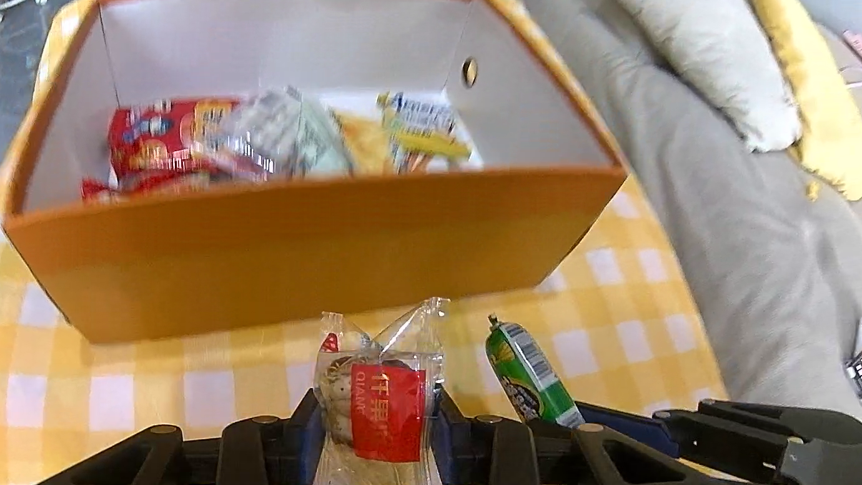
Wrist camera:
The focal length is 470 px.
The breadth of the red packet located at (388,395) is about 2.0 cm.
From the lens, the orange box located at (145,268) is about 18.6 cm away.
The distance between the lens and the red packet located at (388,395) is 12.6 cm.
